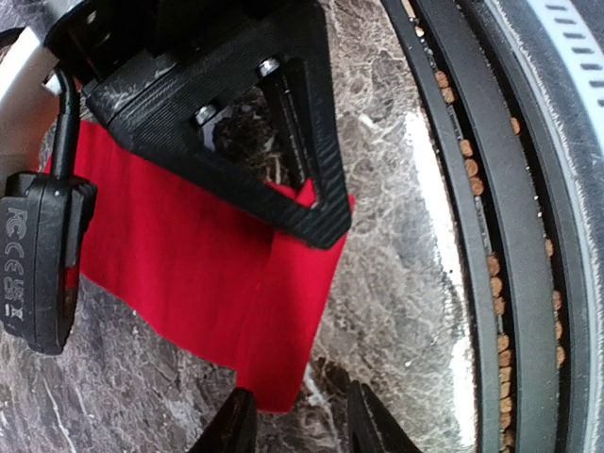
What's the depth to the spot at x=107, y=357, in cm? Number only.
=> 14.2
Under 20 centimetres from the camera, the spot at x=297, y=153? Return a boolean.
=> True
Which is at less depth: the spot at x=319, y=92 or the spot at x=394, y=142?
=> spot at x=319, y=92
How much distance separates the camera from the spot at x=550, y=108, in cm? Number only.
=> 11.1
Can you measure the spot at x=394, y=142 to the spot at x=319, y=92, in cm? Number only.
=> 5.3
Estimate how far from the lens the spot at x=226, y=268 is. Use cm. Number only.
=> 12.7
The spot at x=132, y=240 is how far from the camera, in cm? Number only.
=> 14.2
